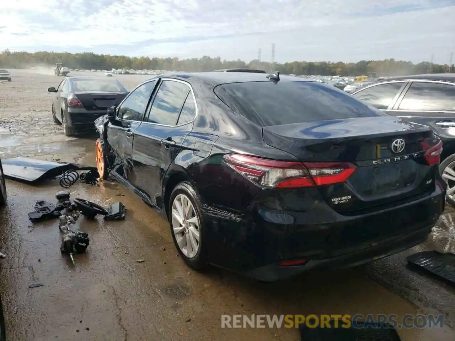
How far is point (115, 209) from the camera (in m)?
4.500
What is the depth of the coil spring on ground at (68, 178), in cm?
571.1
